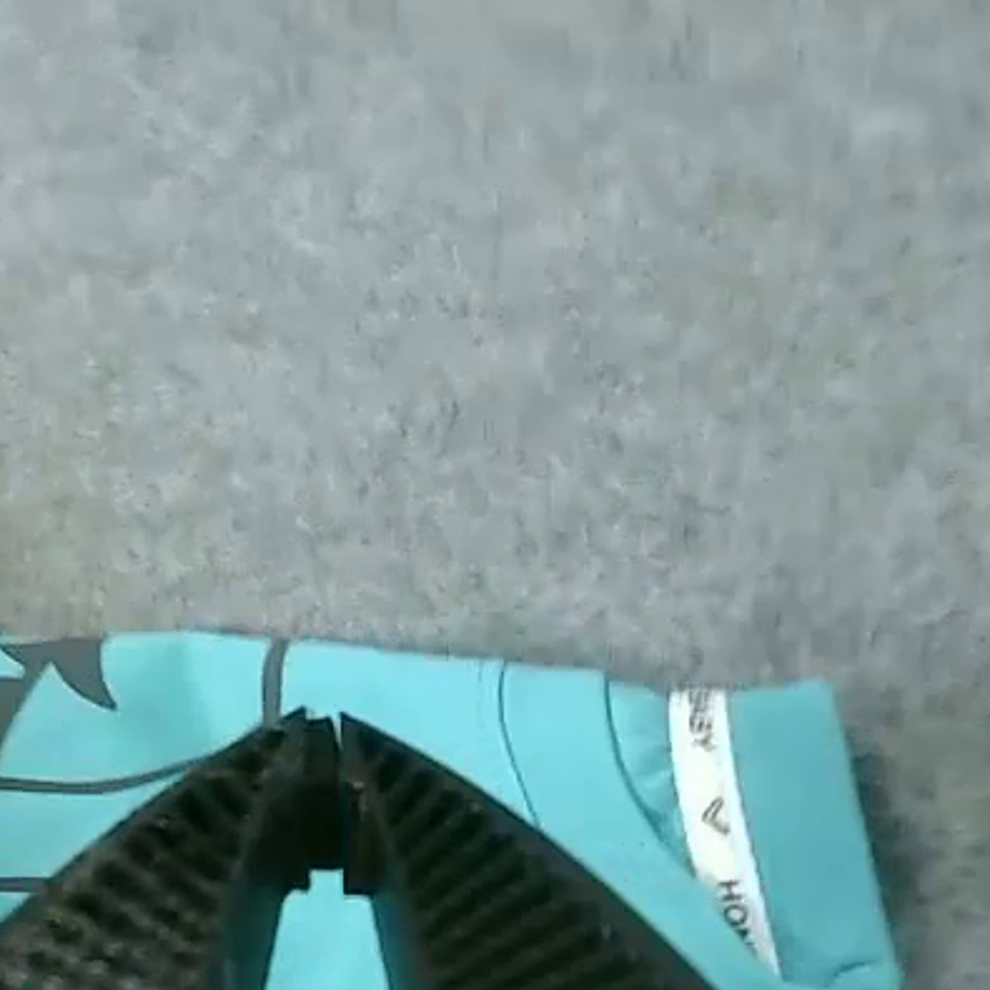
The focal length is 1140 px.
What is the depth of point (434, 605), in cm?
23.7
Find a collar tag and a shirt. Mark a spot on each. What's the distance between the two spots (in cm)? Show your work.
Collar tag: at (718, 813), depth: about 20.8 cm
Shirt: at (587, 783), depth: about 21.4 cm
Offset across the image: about 2.3 cm
Depth offset = 21.4 - 20.8 = 0.6 cm
Straight-line distance = sqrt(offset across the image^2 + depth offset^2) = sqrt(2.3^2 + 0.6^2) = 2.4 cm
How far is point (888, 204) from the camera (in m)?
0.238
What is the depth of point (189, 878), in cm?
10.2
